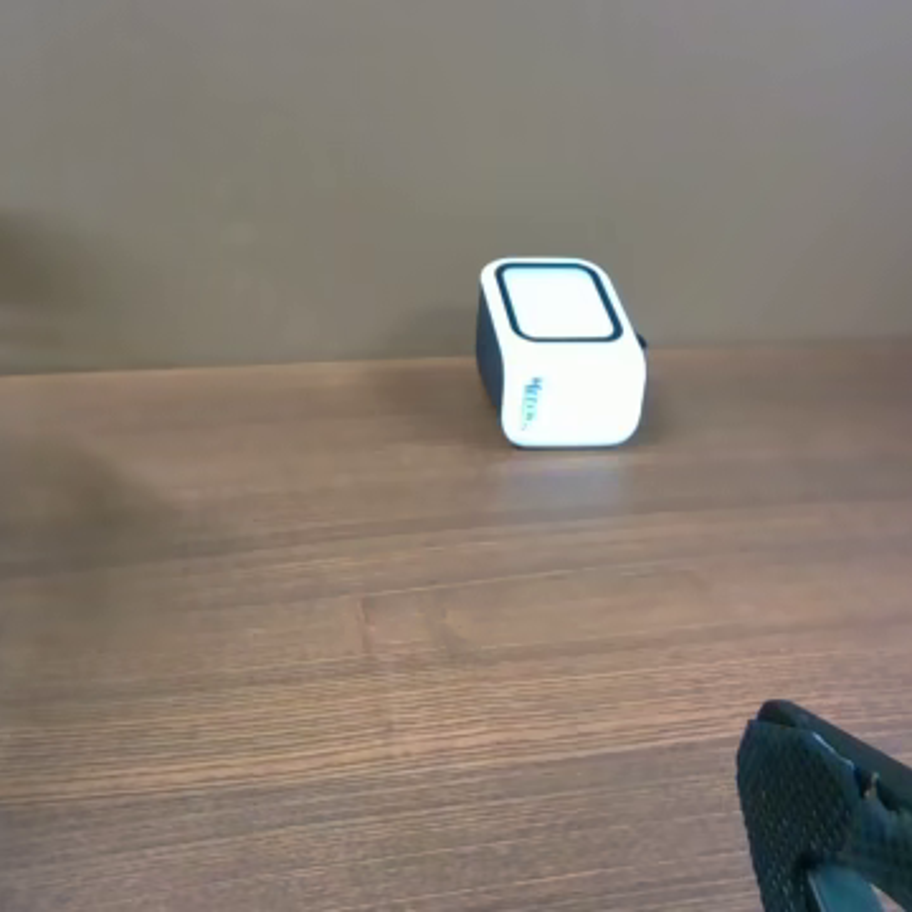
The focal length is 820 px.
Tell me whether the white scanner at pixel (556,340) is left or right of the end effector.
Right
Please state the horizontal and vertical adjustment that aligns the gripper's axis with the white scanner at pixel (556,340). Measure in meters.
0.134 meters to the right, 0.086 meters down
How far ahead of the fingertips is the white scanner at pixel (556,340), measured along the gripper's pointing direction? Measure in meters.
0.415 meters
